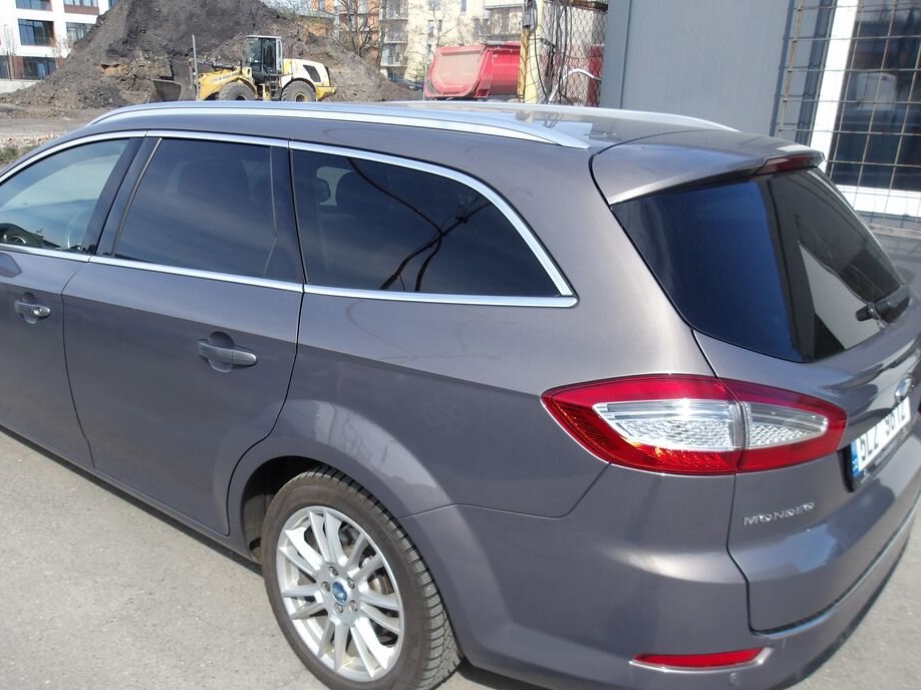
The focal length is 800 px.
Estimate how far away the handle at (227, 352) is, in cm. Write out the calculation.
Edges: (198, 349), (256, 362)
Real size ≈ 15.7 cm
Size in pixels = sqrt((256 - 198)^2 + (362 - 349)^2) = 59 px
Distance from the camera = focal length * real size / size in pixels = 800 * 15.7 / 59 = 212.9 cm
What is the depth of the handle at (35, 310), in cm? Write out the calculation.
Edges: (14, 307), (51, 314)
Real size ≈ 12.8 cm
Size in pixels = sqrt((51 - 14)^2 + (314 - 307)^2) = 38 px
Distance from the camera = focal length * real size / size in pixels = 800 * 12.8 / 38 = 269.5 cm
